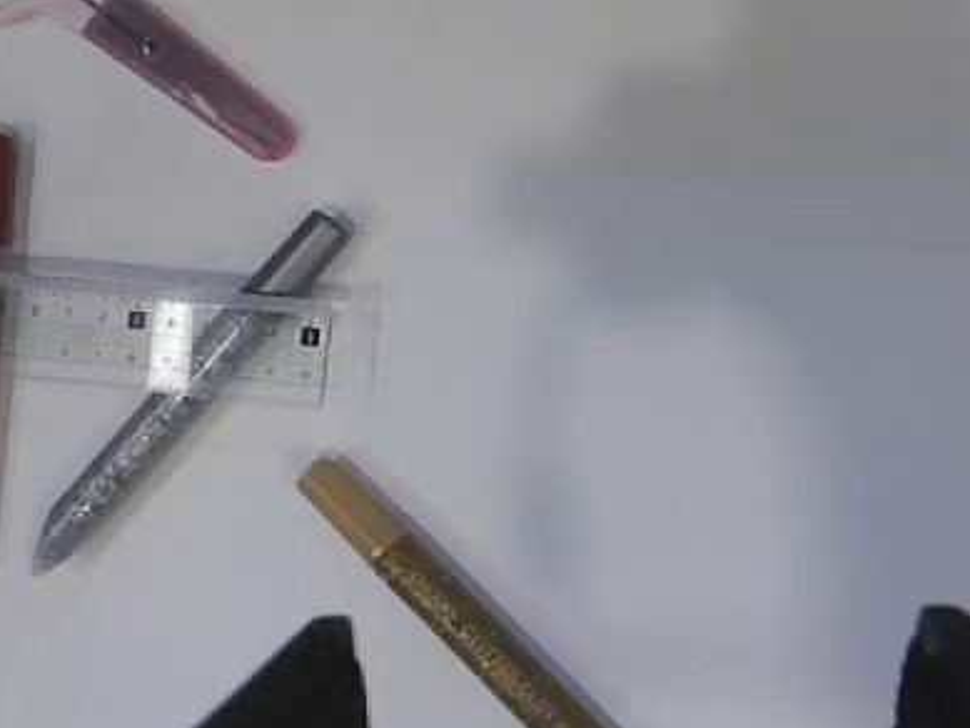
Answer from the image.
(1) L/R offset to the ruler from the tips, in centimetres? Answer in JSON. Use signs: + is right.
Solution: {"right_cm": -14.7}
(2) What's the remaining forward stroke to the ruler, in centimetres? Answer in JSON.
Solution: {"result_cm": 22.7}
